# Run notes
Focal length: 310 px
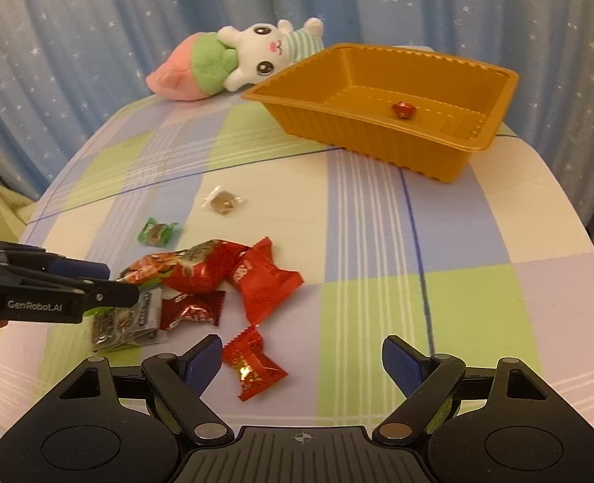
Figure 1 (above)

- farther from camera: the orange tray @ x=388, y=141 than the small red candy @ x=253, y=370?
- yep
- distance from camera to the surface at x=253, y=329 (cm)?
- 20.8 centimetres
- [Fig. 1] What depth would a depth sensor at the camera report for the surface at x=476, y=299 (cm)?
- 19.5 centimetres
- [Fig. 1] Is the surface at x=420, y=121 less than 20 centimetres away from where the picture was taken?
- nope
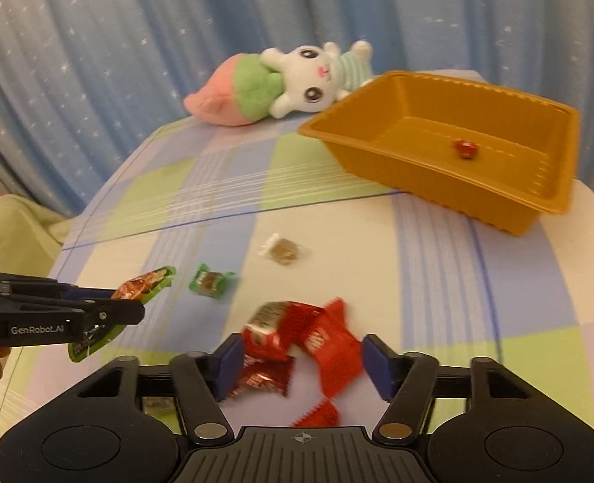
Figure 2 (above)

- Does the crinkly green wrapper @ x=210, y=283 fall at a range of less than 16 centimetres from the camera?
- nope
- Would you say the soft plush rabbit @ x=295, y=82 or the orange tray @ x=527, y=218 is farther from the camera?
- the soft plush rabbit
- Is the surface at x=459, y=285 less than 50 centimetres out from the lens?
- yep
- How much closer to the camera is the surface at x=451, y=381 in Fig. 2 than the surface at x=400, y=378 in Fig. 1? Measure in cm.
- 3.2 centimetres
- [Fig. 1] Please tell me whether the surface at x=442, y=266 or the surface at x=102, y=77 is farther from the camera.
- the surface at x=102, y=77
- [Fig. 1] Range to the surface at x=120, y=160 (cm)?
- 47.4 centimetres
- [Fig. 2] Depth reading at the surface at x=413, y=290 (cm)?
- 23.6 centimetres
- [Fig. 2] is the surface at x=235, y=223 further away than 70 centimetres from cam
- nope
